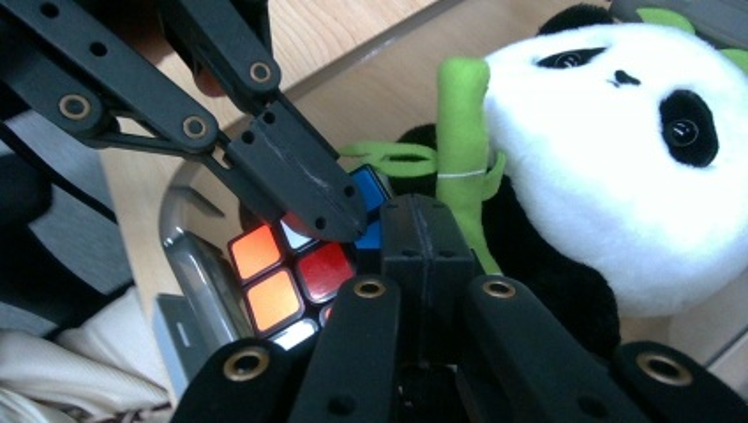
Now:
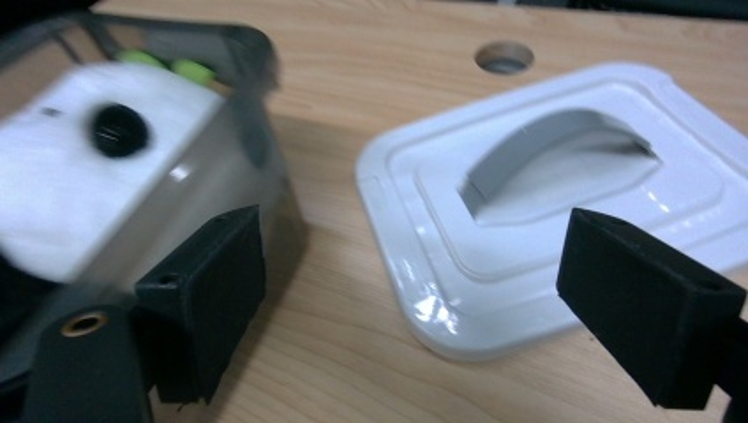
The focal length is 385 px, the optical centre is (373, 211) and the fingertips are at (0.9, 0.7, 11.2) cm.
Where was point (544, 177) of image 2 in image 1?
out of view
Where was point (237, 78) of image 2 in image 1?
out of view
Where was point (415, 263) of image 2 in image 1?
out of view
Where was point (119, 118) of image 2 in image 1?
[691, 111]
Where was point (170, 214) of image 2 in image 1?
out of view
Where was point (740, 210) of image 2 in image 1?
out of view
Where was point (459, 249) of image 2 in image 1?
out of view
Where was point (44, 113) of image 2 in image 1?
[615, 77]
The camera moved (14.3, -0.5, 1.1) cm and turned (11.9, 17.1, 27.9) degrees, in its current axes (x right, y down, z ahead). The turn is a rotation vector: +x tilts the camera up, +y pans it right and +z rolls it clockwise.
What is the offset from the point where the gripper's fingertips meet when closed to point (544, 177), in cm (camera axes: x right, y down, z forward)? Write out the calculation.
Same point in image 1: out of view, so can't triangulate
Depth by eye ≈ 24.4 cm
Right of the camera = (x − centre x) × depth ÷ focal length = (544 − 373) × 24.4 ÷ 385 = 10.8 cm
Down from the camera = (y − centre y) × depth ÷ focal length = (177 − 211) × 24.4 ÷ 385 = -2.2 cm
From the fingertips = (right, down, depth) − fingertips = (10.8, -2.2, 24.4) − (0.9, 0.7, 11.2) = (9.9, -2.9, 13.2) cm
Would closing now pinch that exact spot? no
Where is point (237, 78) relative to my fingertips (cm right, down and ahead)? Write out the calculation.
Same point in image 1: out of view, so can't triangulate
Depth by eye ≈ 17.8 cm
Right of the camera = (x − centre x) × depth ÷ focal length = (237 − 373) × 17.8 ÷ 385 = -6.3 cm
Down from the camera = (y − centre y) × depth ÷ focal length = (78 − 211) × 17.8 ÷ 385 = -6.1 cm
From the fingertips = (right, down, depth) − fingertips = (-6.3, -6.1, 17.8) − (0.9, 0.7, 11.2) = (-7.2, -6.8, 6.6) cm
Would closing now pinch that exact spot? no
